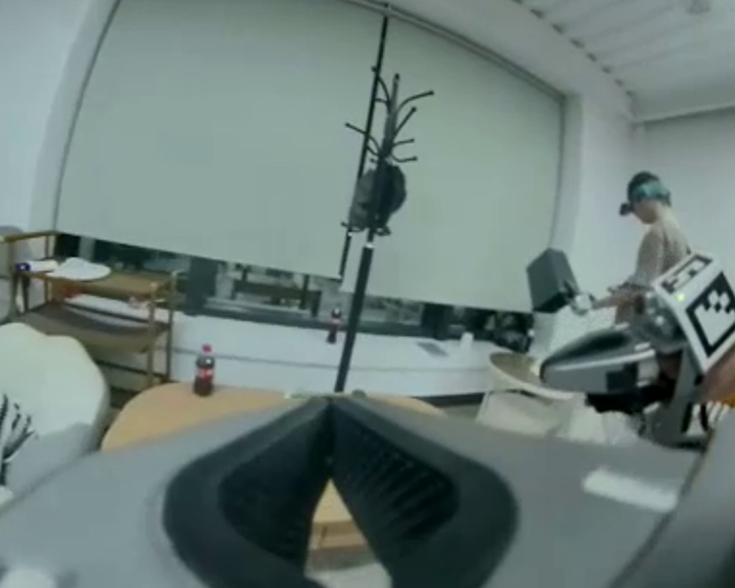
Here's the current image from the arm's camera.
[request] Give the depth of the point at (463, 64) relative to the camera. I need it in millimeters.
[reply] 1667
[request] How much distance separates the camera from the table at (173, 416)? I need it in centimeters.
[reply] 64.4
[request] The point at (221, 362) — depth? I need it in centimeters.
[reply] 139.4
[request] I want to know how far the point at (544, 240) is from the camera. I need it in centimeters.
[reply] 222.9
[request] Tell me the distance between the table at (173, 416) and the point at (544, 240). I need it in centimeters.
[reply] 261.3
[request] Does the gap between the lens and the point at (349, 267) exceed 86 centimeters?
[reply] yes
